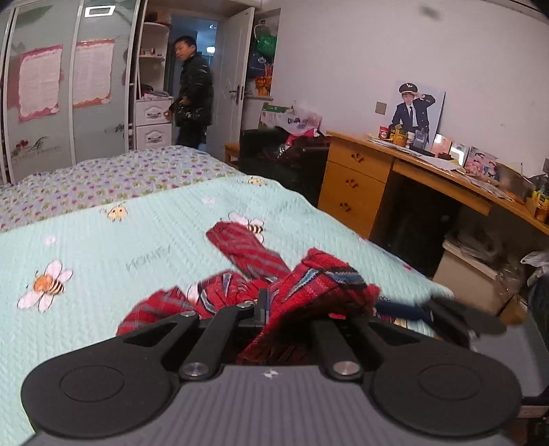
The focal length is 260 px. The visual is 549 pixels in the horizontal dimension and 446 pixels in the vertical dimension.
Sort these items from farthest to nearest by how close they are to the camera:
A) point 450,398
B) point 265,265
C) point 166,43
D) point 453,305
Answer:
point 166,43 > point 265,265 > point 453,305 > point 450,398

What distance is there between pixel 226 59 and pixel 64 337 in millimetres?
2955

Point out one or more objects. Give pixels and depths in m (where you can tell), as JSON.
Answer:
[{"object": "wardrobe", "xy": [69, 85]}, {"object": "mint quilted bedspread", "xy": [103, 260], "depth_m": 0.525}, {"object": "wooden desk", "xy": [395, 168], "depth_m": 1.117}, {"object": "red plaid garment", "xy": [319, 284]}, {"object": "dark jacket", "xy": [192, 92], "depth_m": 1.795}]

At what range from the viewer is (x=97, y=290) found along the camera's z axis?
44.1 cm

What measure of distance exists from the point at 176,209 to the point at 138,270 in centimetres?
31.0

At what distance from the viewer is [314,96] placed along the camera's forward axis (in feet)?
6.30

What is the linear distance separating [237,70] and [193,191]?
203.4 centimetres

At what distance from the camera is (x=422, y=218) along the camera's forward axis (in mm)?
1237

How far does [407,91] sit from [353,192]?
0.84 meters

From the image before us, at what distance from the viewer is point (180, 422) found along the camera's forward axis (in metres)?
0.04

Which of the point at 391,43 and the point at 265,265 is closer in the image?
the point at 265,265

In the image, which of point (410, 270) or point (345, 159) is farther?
point (345, 159)

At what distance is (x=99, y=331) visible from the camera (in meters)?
0.36

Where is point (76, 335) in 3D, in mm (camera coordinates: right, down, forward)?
(-346, 180, 335)

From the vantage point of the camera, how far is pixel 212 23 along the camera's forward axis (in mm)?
2242

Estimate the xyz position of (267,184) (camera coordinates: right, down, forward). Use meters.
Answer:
(-0.014, -0.198, 1.012)

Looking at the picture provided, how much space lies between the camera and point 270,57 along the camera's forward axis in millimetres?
2169

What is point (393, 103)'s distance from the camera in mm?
1434
